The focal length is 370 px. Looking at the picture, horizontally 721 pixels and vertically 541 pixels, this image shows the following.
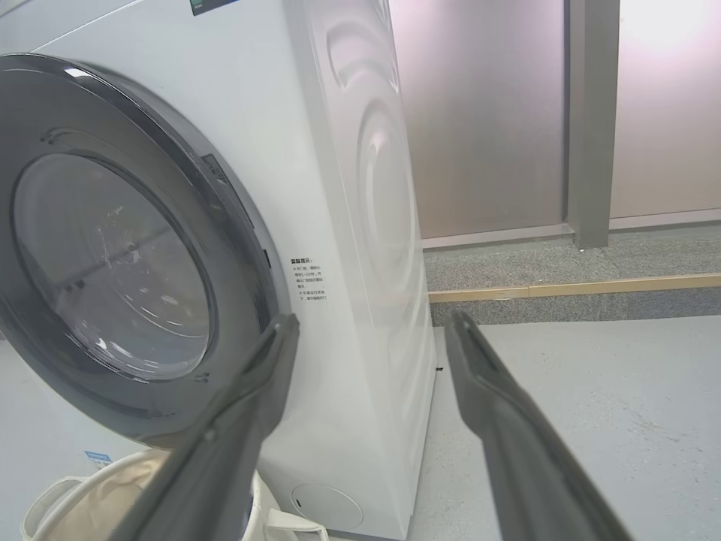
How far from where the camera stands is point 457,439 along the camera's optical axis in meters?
0.710

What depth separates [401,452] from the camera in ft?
1.736

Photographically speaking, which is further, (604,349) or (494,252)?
(494,252)

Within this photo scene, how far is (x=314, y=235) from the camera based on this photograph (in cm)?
35.5

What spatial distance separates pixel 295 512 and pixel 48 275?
498 millimetres

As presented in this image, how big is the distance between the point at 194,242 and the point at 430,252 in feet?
3.177

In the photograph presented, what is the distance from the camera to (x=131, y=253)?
0.480 m

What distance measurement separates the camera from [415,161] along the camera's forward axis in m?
1.193

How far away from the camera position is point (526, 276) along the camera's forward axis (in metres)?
1.016

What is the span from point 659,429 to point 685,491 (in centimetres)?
12.7

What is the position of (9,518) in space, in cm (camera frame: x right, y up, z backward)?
(-75.3, -53.0, -76.4)

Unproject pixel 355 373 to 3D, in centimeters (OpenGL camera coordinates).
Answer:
(-0.7, -11.4, -41.1)

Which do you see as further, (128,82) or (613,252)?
(613,252)

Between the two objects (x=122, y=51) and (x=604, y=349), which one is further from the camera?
(x=604, y=349)

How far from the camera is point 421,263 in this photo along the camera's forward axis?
0.767m

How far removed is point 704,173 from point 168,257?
1.361 metres

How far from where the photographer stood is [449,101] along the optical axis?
1.105 meters

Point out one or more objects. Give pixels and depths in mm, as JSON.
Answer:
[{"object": "yellow strip", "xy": [646, 286], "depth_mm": 890}]
